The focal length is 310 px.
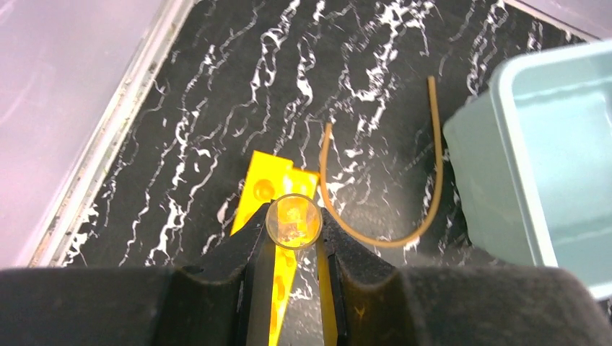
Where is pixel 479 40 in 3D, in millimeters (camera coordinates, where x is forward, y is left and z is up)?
(422, -245, 185)

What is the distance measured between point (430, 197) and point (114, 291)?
1.355ft

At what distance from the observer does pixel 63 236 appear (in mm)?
376

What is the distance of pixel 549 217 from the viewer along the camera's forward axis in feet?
1.32

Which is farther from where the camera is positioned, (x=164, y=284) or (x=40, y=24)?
(x=40, y=24)

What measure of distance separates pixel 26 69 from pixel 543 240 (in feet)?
1.59

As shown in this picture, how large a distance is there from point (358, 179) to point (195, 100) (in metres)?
0.23

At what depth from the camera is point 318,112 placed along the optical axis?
0.40 meters

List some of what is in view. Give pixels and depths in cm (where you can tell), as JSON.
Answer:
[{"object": "yellow tube rack", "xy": [270, 186], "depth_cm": 29.9}, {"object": "clear glass tube", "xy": [292, 219]}]

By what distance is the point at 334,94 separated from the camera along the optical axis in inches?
15.87

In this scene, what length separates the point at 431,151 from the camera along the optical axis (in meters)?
0.41

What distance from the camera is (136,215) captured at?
1.237ft

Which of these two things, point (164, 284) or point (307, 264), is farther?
point (307, 264)

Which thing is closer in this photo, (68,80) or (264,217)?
(264,217)

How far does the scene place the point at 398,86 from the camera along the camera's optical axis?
0.41m

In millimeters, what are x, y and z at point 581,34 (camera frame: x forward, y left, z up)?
(433, -395, 198)

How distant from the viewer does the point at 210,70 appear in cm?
39.6

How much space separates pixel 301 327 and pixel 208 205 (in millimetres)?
187
